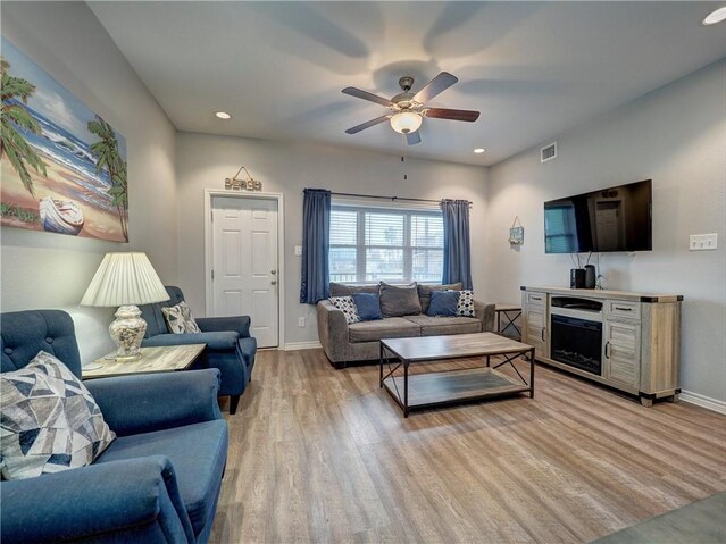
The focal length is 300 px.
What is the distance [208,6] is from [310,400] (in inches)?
114

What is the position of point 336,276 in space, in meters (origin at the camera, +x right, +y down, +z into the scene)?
(-0.38, 0.06, 4.40)

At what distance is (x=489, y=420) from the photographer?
2.28 metres

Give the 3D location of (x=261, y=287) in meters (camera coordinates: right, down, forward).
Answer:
(-1.34, 0.21, 4.03)

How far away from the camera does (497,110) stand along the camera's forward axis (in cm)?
318

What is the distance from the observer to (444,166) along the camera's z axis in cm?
474

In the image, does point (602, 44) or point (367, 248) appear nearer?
point (602, 44)

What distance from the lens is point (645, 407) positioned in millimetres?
2486

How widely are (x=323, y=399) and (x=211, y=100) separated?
9.94 ft

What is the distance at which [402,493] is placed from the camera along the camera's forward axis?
61.9 inches

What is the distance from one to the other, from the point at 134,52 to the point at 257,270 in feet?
7.86

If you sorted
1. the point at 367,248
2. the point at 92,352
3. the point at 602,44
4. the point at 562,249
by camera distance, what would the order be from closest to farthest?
1. the point at 92,352
2. the point at 602,44
3. the point at 562,249
4. the point at 367,248

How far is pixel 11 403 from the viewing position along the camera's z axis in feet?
3.09

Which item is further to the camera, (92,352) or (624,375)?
(624,375)

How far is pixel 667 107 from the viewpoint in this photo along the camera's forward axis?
274 centimetres

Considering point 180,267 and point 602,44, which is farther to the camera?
point 180,267

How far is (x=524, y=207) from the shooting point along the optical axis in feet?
14.1

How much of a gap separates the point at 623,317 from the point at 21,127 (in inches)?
163

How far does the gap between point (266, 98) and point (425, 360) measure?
2.82 metres

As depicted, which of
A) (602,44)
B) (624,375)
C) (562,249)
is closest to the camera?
(602,44)

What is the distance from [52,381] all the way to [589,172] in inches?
181

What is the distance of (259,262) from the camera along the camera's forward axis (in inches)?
158

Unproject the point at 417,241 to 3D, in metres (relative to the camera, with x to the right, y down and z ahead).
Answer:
(0.85, -0.48, 4.76)
